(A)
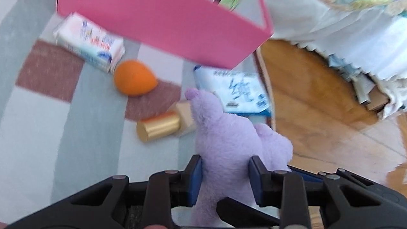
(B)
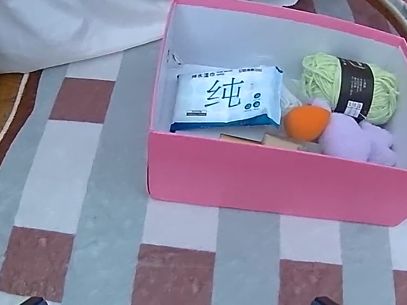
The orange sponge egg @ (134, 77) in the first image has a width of 0.04 meters.
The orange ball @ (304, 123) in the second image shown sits 0.40 meters from the camera.
